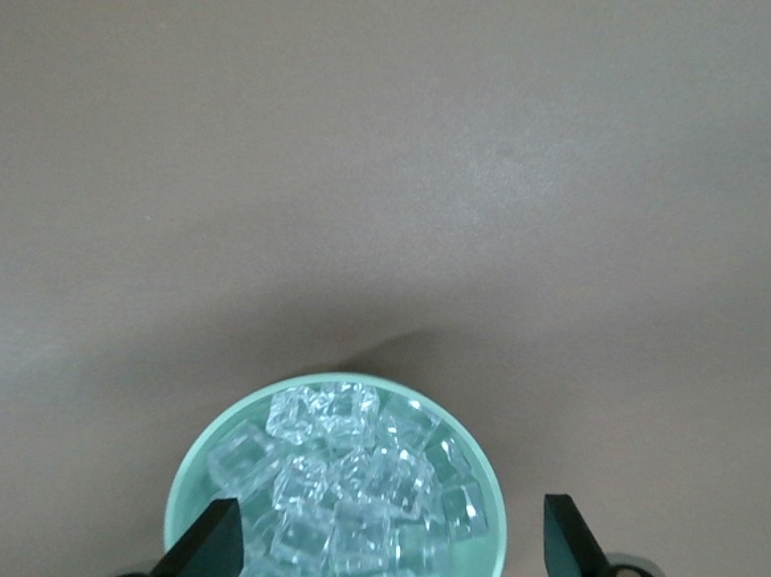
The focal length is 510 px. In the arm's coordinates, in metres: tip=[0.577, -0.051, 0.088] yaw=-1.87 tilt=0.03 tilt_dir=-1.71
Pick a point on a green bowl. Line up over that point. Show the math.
Green bowl: pixel (482, 563)
Going straight down, the gripper lands at: (396, 449)
Error right in the picture ≈ 0.035 m
Error up in the picture ≈ -0.045 m
Picture right, in the arm's axes = (cos(yaw), sin(yaw)) = (cos(-1.87), sin(-1.87)) = (-0.295, -0.956)
Picture up, in the arm's axes = (-sin(yaw), cos(yaw)) = (0.956, -0.295)
Move = error right · picture right + error up · picture up = 0.035 · (-0.295, -0.956) + (-0.045) · (0.956, -0.295) = (-0.053, -0.020) m
Goal = tip + move = (0.577, -0.051) + (-0.053, -0.020) = (0.524, -0.071) m
Distance to move = √((-0.053)² + (-0.020)²) = 0.057 m
Lined up already (within 0.02 m)? 0.057 ≥ 0.02, so no
